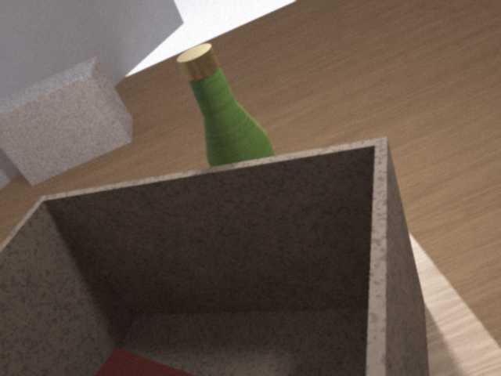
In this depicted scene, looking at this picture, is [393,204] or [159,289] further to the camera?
[159,289]

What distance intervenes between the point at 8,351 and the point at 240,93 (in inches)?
116.77

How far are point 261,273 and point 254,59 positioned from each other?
134.56 inches

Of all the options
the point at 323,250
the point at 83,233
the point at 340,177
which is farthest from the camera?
the point at 83,233

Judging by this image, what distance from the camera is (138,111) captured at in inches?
144.29

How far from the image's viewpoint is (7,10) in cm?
351.5

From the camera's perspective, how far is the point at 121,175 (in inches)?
113.46

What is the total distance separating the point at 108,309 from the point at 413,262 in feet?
0.964

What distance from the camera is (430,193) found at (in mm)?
1794

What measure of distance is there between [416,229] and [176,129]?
1.911 metres

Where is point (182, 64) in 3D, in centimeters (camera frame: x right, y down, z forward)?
(-5.3, -9.7, 36.0)

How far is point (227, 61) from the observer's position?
3.824 metres

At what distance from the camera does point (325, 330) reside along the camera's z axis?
1.294 feet

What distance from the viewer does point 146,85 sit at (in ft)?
13.434

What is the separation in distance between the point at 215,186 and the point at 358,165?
10.6cm

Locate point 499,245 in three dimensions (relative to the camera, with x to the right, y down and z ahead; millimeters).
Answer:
(815, 188, 1495)

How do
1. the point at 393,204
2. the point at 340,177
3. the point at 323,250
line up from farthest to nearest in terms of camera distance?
the point at 323,250, the point at 340,177, the point at 393,204

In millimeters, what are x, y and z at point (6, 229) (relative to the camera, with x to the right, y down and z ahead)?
(-1538, 259, 2884)

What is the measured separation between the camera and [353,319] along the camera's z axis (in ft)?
1.288

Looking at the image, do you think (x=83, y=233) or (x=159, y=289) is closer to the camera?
(x=83, y=233)

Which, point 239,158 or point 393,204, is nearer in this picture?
point 393,204

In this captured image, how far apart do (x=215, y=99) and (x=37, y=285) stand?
21.5cm

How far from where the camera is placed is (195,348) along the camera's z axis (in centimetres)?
42.9
